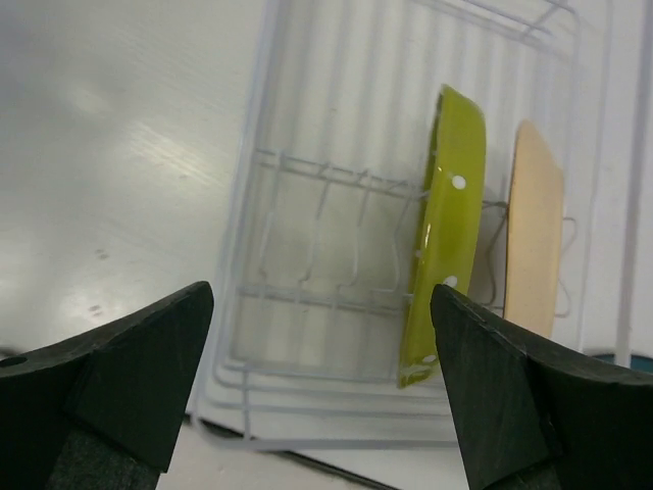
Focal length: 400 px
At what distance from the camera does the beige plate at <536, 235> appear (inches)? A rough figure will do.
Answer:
About 9 in.
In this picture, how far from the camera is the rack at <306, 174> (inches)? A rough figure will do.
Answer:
About 14 in.
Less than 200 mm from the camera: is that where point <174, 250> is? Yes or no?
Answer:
No.
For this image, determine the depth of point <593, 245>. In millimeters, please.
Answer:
About 445 mm.
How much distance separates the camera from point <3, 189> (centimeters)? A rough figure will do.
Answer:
About 28 cm.
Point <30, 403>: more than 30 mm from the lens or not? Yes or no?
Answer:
Yes.
